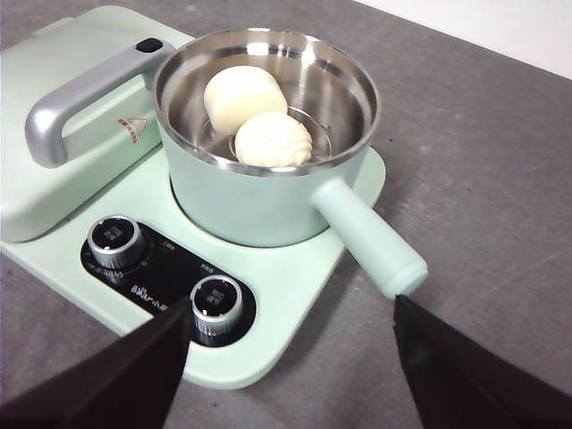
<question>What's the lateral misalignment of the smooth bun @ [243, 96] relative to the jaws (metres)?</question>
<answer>left: 0.038 metres</answer>
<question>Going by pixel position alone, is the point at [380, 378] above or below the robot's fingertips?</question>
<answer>below</answer>
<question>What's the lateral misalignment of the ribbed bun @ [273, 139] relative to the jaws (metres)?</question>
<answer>left: 0.015 metres</answer>
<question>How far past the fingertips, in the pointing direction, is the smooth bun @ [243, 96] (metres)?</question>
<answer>0.210 metres</answer>
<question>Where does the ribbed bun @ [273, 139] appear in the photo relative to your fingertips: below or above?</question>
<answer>above</answer>
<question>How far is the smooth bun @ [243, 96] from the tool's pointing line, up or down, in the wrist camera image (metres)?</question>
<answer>up: 0.045 metres</answer>
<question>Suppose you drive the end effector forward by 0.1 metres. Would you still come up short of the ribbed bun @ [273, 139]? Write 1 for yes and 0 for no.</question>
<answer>1</answer>
